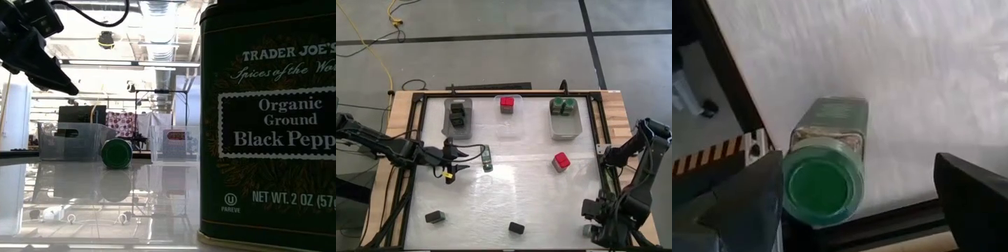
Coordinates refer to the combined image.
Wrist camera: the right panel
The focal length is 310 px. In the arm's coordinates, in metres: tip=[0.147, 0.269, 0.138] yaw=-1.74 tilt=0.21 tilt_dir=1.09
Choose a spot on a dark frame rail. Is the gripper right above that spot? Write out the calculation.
Dark frame rail: at (713, 62)
Going straight down, the gripper lands at: (879, 85)
Gap right in the image ≈ -0.135 m
Gap up in the image ≈ 0.014 m
Image right, in the arm's axes = (cos(yaw), sin(yaw)) = (cos(-1.74), sin(-1.74)) = (-0.168, -0.986)
Image up, in the arm's axes = (-sin(yaw), cos(yaw)) = (0.986, -0.168)
Move = gap right × image right + gap up × image up = -0.135 × (-0.168, -0.986) + 0.014 × (0.986, -0.168) = (0.036, 0.131) m
New position = tip + move = (0.147, 0.269) + (0.036, 0.131) = (0.183, 0.400) m
Length of the move = √(0.036² + 0.131²) = 0.136 m
Lined up (within 0.02 m)? 0.136 ≥ 0.02, so no
